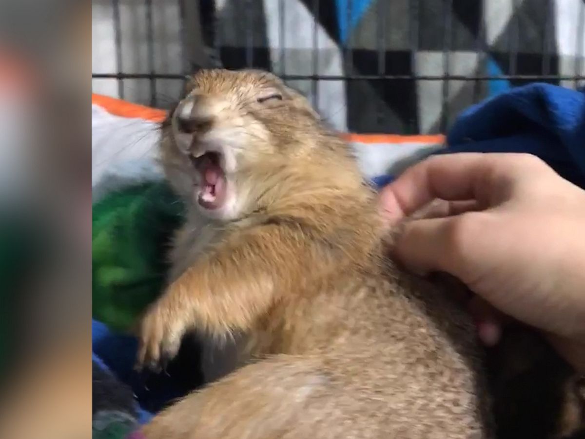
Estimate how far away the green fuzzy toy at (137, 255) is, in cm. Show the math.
Opposite edges: (130, 186), (130, 330)
Physical size ≈ 6.7 cm
Size in the image = 330 − 186 = 144 px
Focal length ≈ 870 px
Distance = focal length × physical size ÷ size in the image = 870 × 6.7 ÷ 144 = 40.5 cm
